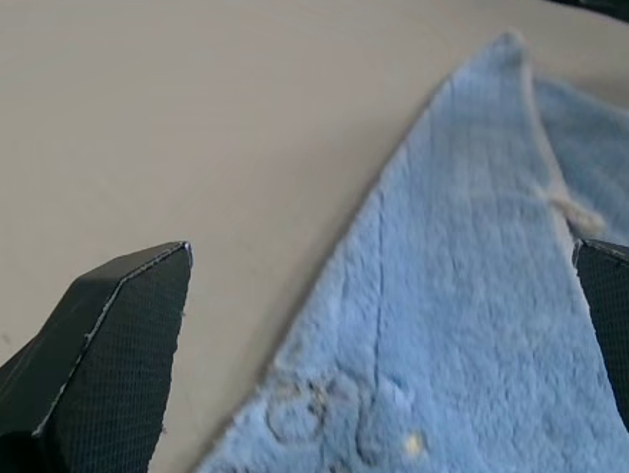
### How far would I have to move to get from the point at (66, 423) to the point at (78, 350) in a straight line in millimetres?
8 mm

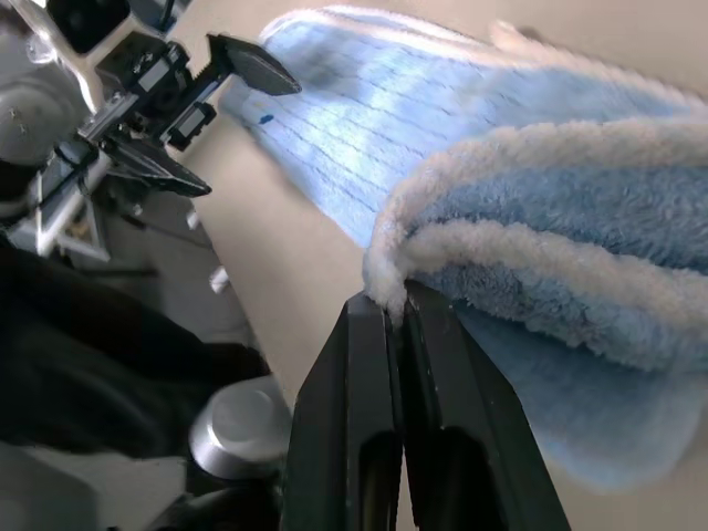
### How far would I have to move to get from the point at (544, 268) to the point at (519, 260) in a straight line in millimetres?
5 mm

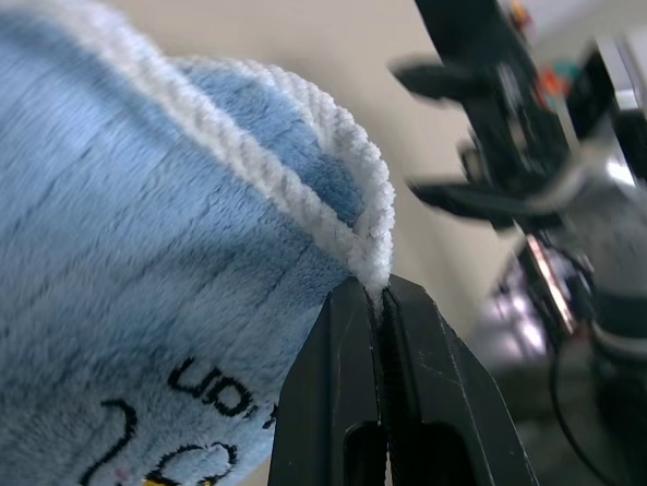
### How far would I have to move to get from the point at (337, 339) to the point at (150, 365) in a straight line?
A) 47 mm
B) 77 mm
C) 126 mm
A

